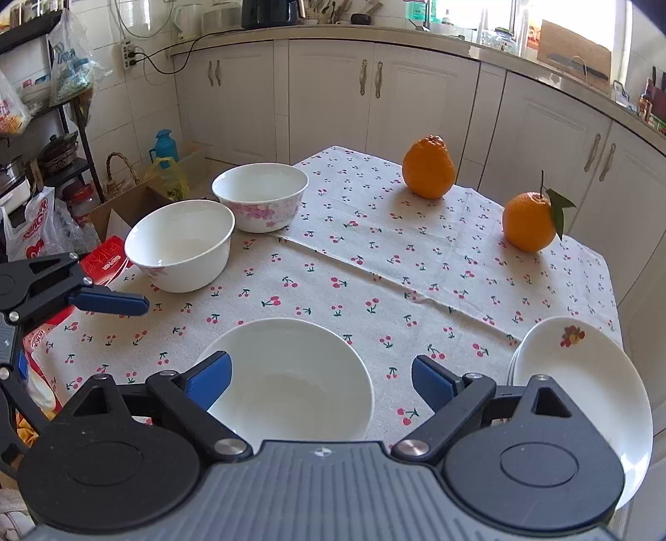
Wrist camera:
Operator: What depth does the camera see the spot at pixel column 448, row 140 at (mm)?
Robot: around 933 mm
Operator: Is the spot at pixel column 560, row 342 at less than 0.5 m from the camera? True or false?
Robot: true
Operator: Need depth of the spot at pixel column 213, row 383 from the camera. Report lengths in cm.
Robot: around 11.4 cm
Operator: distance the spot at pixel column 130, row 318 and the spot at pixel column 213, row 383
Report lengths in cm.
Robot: around 20.8 cm
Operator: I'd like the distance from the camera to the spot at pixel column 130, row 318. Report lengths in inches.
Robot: around 10.3 in
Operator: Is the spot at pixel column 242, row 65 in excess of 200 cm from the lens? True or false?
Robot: false
